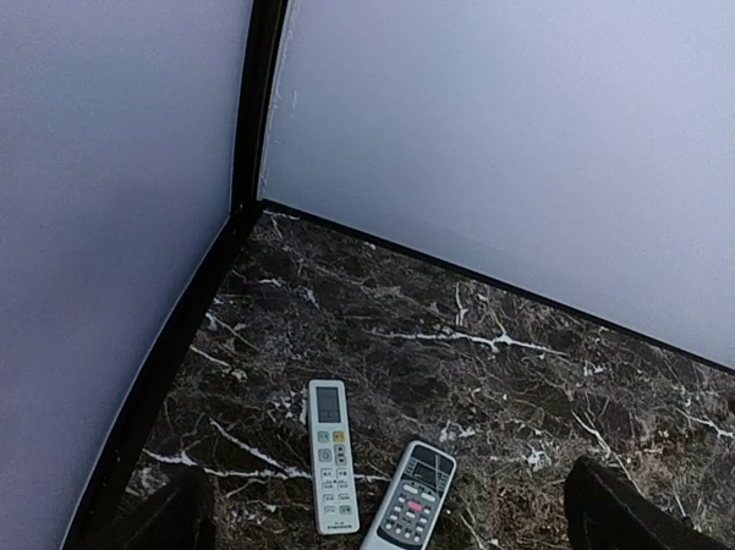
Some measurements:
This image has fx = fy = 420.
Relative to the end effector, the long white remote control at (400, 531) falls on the right.
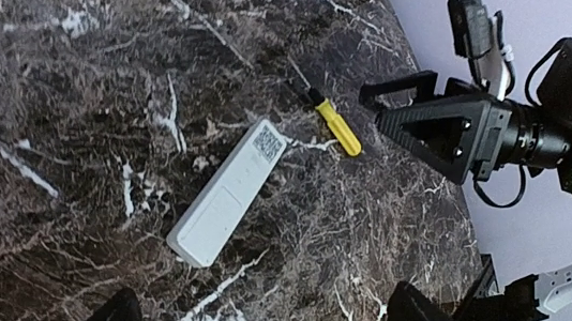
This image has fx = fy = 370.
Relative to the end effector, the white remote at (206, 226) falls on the left.
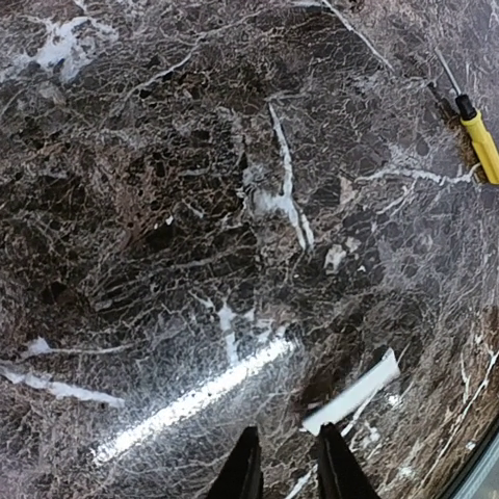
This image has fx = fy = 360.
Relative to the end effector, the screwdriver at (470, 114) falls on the right.
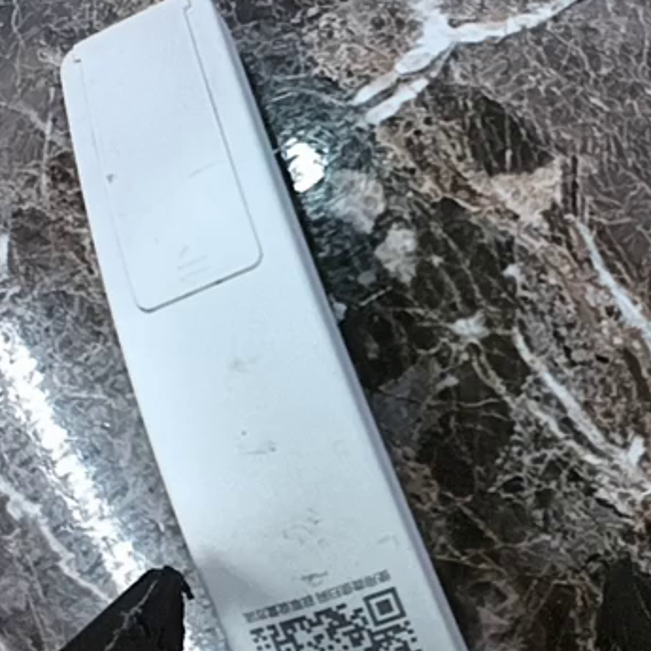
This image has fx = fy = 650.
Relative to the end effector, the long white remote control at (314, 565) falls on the left.
